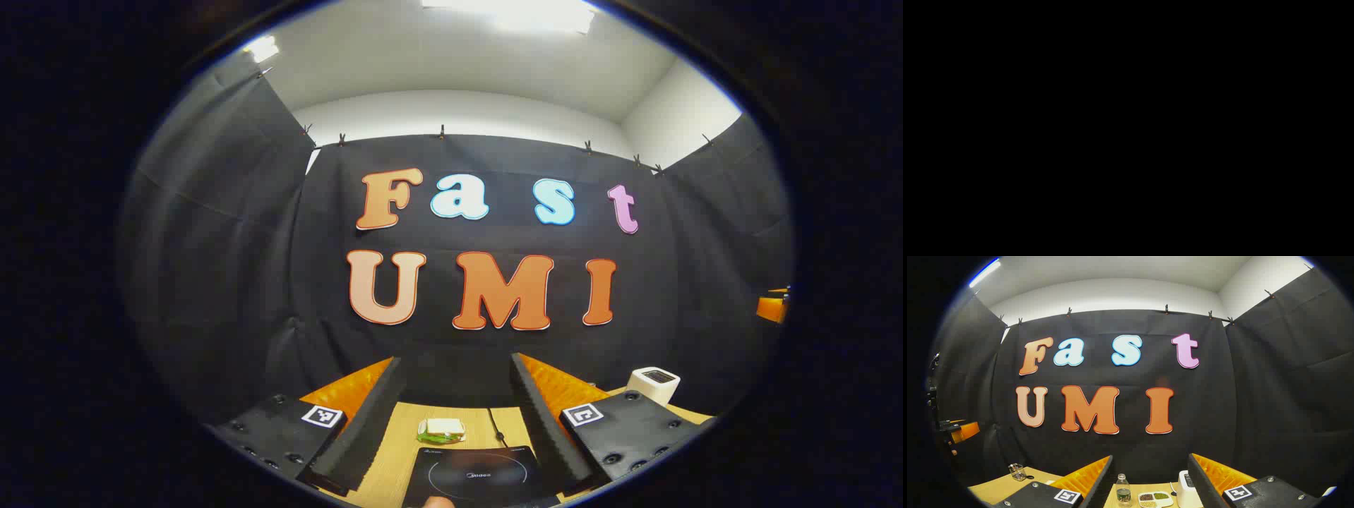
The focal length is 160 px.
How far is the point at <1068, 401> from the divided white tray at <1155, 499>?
It's about 79.1 centimetres.
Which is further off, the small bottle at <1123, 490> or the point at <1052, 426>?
The point at <1052, 426> is further.
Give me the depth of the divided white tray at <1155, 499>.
Roughly 48.7 centimetres.
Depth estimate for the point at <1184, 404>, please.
The camera is 90.3 centimetres from the point at <1184, 404>.
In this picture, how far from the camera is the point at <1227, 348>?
Roughly 99.1 centimetres.
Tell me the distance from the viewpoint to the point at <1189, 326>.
Roughly 107.1 centimetres.
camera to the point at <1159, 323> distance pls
It's 108.2 centimetres away.
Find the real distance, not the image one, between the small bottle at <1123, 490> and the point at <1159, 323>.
They're about 120.7 centimetres apart.
